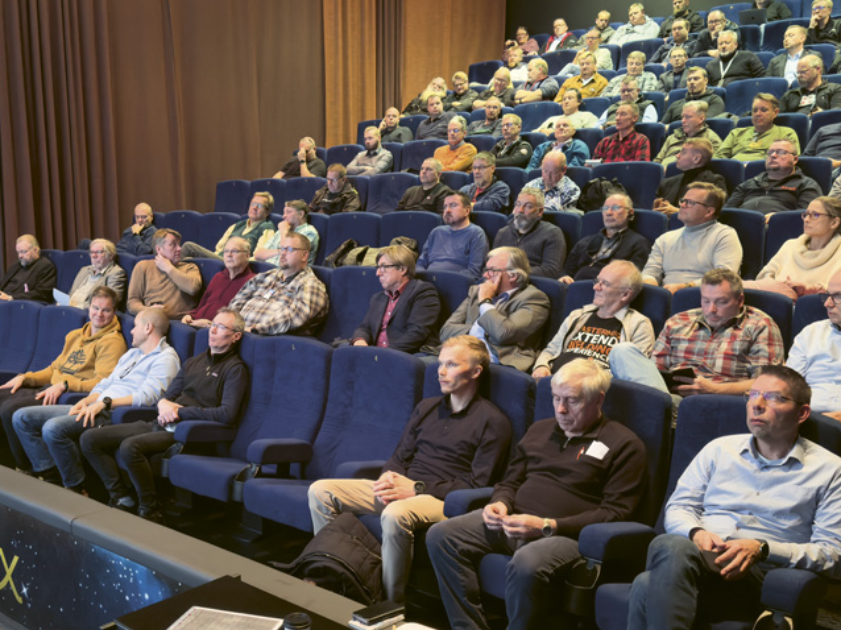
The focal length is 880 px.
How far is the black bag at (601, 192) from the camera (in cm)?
446.5
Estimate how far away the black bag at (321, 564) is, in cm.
231.4
